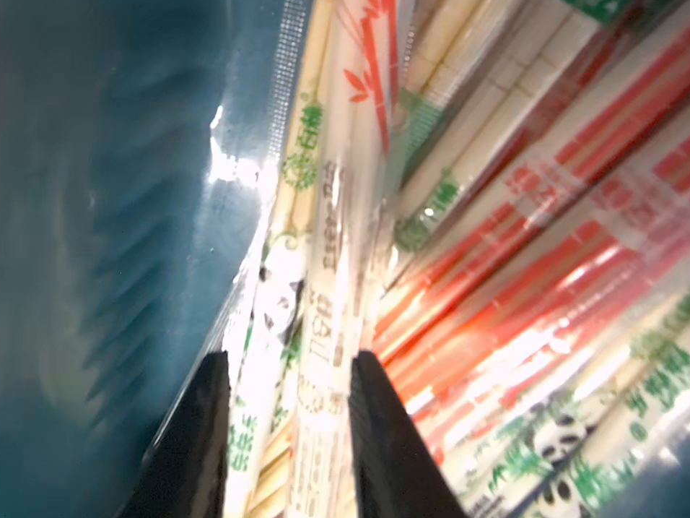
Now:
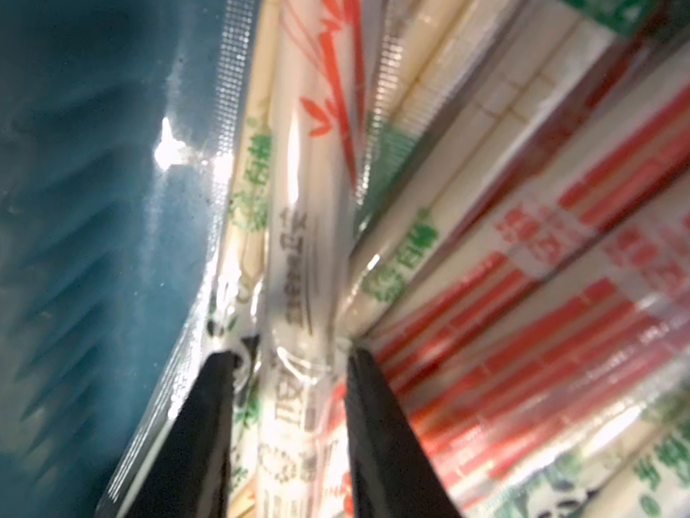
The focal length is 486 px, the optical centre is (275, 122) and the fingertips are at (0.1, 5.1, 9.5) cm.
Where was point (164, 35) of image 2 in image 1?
[227, 28]
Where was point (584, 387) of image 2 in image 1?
[578, 317]
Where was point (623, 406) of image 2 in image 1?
[612, 335]
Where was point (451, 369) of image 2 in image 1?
[467, 307]
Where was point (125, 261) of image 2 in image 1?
[183, 225]
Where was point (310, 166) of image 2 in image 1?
[350, 127]
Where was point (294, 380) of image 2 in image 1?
[327, 320]
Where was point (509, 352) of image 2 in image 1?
[516, 288]
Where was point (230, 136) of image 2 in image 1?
[284, 110]
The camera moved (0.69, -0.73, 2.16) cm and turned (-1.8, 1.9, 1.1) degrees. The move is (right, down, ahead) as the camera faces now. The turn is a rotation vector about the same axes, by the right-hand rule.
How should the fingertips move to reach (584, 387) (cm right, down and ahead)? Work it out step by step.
In image 1: (578, 317)
Lens distortion: small
Corrected for the turn = (578, 317) rotated by (1.8, -1.9, -1.1) degrees = (556, 290)
Disparity in y = 290 − 387 = -97 px
Pixels from centre = 290 − 122 = 168 px
Depth = (focal length × move down − pixels from centre × move ahead) ÷ disparity = (486 × (-0.73) − 168 × 2.16) ÷ (-97) = (-354.78 − 362.88) ÷ (-97) = -717.66 ÷ (-97) = 7.4 cm
Right of the camera ≈ 4.7 cm
Down from the camera ≈ 3.8 cm
Offset = (right, down, depth) − fingertips = (4.7, 3.8, 7.4) − (0.1, 5.1, 9.5) = (4.6, -1.3, -2.1) cm
Between the fingers? no
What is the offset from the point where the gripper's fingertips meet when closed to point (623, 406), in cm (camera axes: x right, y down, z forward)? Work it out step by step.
In image 1: (612, 335)
Lens distortion: small
Corrected for the turn = (612, 335) rotated by (1.8, -1.9, -1.1) degrees = (588, 307)
Disparity in y = 307 − 406 = -99 px
Pixels from centre = 307 − 122 = 185 px
Depth = (focal length × move down − pixels from centre × move ahead) ÷ disparity = (486 × (-0.73) − 185 × 2.16) ÷ (-99) = (-354.78 − 399.6) ÷ (-99) = -754.38 ÷ (-99) = 7.6 cm
Right of the camera ≈ 5.5 cm
Down from the camera ≈ 4.2 cm
Offset = (right, down, depth) − fingertips = (5.5, 4.2, 7.6) − (0.1, 5.1, 9.5) = (5.4, -0.9, -1.9) cm
Between the fingers? no
